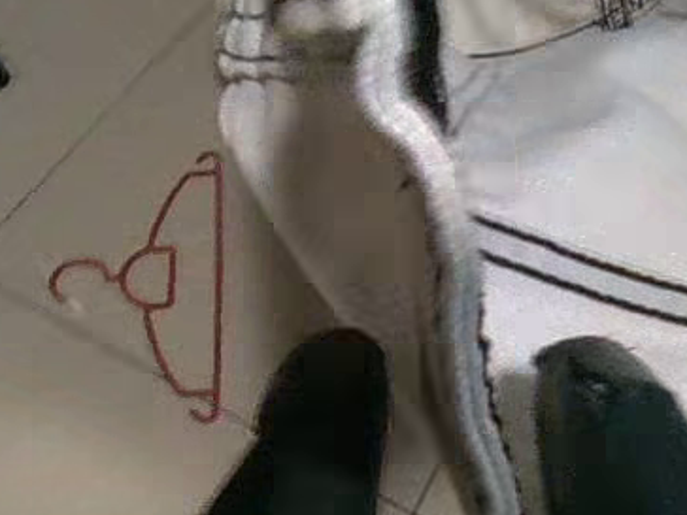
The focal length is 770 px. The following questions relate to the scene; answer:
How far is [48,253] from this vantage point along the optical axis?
2.799 feet

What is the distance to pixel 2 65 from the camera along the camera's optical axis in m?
0.953

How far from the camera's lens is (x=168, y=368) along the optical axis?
2.593 ft

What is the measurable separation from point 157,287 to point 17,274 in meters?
0.149

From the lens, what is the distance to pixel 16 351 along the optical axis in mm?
801

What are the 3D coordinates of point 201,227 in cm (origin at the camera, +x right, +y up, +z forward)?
(-15.3, 3.2, 85.6)

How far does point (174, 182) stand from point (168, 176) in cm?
1.1

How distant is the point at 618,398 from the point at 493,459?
1.4cm

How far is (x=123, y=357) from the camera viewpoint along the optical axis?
79.6cm

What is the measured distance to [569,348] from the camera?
8.5 centimetres

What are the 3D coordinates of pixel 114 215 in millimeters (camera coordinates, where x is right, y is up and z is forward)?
(-249, 44, 871)

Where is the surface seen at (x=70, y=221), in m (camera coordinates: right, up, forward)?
(-0.295, 0.038, 0.868)

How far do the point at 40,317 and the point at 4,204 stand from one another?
0.483 ft

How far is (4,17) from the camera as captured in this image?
3.242ft

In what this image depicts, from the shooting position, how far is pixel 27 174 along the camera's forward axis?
2.932 feet

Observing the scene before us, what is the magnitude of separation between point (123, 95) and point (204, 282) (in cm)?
26.3

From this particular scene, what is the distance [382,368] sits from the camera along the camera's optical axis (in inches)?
3.32
